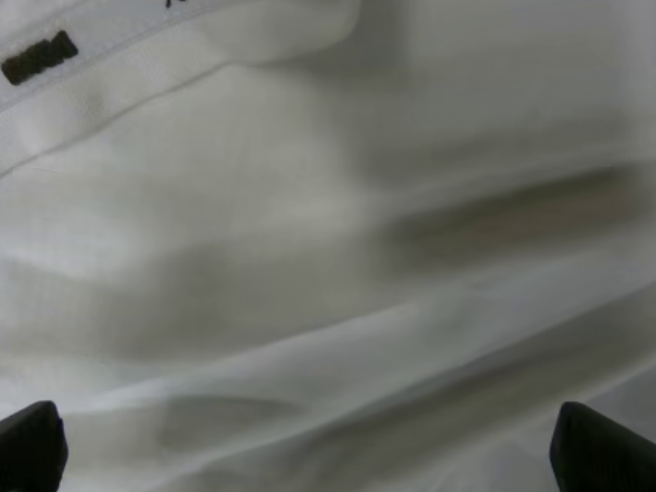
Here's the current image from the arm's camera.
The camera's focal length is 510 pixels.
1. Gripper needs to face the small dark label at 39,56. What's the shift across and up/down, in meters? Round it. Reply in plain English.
The gripper is lined up with the small dark label at 39,56 once it moves 0.05 m to the left and 0.06 m up.
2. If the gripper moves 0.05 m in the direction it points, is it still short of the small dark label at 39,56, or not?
no
